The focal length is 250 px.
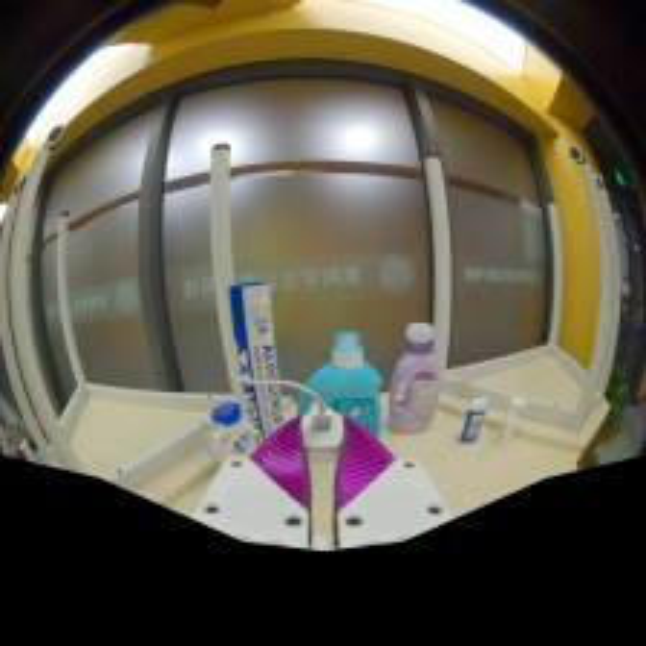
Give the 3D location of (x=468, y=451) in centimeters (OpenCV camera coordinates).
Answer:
(34.0, 30.3, 45.9)

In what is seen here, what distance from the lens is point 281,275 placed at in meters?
0.784

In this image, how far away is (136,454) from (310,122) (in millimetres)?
1120

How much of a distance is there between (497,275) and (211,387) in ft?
4.073

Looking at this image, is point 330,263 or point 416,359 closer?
point 416,359

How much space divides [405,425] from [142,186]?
1.072 meters

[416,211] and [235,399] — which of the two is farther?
[416,211]

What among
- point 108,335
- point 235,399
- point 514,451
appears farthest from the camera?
point 108,335

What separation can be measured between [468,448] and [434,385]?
0.189 metres

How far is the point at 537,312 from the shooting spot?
38.37 inches

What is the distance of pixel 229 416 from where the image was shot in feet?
1.152

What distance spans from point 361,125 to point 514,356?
1.046 meters

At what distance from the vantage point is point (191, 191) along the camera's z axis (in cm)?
67.1

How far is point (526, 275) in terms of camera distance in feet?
2.989

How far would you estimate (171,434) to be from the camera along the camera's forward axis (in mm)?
532

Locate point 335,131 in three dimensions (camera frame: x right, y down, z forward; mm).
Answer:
(43, -655, 681)

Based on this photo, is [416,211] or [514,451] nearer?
[514,451]

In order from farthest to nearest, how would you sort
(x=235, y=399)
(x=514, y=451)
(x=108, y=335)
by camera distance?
(x=108, y=335) → (x=235, y=399) → (x=514, y=451)

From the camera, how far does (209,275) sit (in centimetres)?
75.0

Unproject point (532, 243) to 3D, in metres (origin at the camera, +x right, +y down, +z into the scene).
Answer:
(1.046, -0.393, 0.878)

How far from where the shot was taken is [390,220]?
78.4 centimetres

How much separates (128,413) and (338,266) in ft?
2.803

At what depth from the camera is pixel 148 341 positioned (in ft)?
2.272
